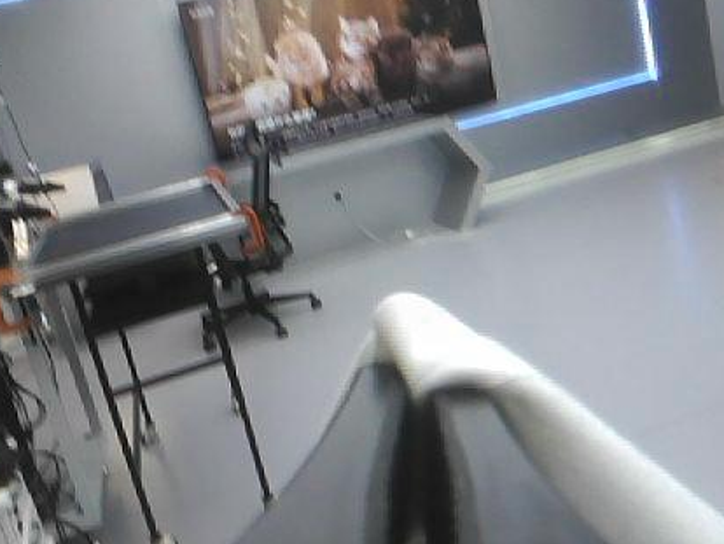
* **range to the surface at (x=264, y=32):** 4.8 m
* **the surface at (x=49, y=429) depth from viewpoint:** 3.3 m
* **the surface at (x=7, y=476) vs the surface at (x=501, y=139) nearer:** the surface at (x=7, y=476)
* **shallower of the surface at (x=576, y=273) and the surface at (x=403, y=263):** the surface at (x=576, y=273)
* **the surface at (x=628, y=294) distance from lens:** 3.8 m
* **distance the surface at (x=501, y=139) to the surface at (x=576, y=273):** 1.4 m
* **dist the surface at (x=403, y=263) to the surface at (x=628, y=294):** 1.6 m
